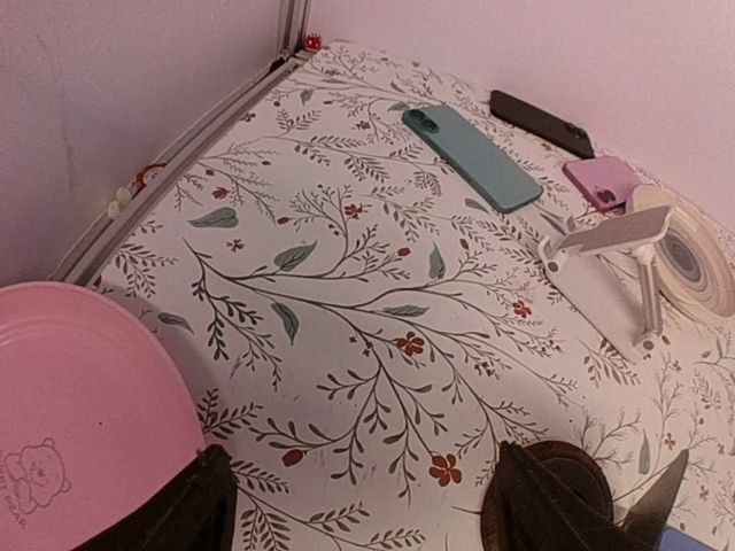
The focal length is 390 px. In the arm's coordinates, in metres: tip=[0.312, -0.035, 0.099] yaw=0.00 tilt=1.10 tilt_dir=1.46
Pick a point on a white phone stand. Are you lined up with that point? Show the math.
White phone stand: at (628, 320)
Where the gripper would land if lowered straight down: (322, 491)
Offset right in the image ~ 0.243 m
Offset up in the image ~ 0.115 m
Image right, in the arm's axes = (cos(yaw), sin(yaw)) = (cos(0.00), sin(0.00)) = (1.000, 0.000)
Image up, in the arm's axes = (-sin(yaw), cos(yaw)) = (0.000, 1.000)
Move = offset right * image right + offset up * image up = 0.243 * (1.000, 0.000) + 0.115 * (0.000, 1.000) = (0.243, 0.115) m
Goal = tip + move = (0.312, -0.035) + (0.243, 0.115) = (0.555, 0.080) m
Distance to move = sqrt(0.243**2 + 0.115**2) = 0.269 m
Lined up (within 0.02 m)? 0.269 >= 0.02, so no
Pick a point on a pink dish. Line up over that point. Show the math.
Pink dish: at (100, 425)
Where the gripper would land if lowered straight down: (322, 491)
Offset right in the image ~ -0.115 m
Offset up in the image ~ 0.016 m
Image right, in the arm's axes = (cos(yaw), sin(yaw)) = (cos(0.00), sin(0.00)) = (1.000, 0.000)
Image up, in the arm's axes = (-sin(yaw), cos(yaw)) = (0.000, 1.000)
Move = offset right * image right + offset up * image up = -0.115 * (1.000, 0.000) + 0.016 * (0.000, 1.000) = (-0.115, 0.016) m
Goal = tip + move = (0.312, -0.035) + (-0.115, 0.016) = (0.197, -0.019) m
Distance to move = sqrt((-0.115)**2 + 0.016**2) = 0.116 m
Lined up already (within 0.02 m)? 0.116 >= 0.02, so no
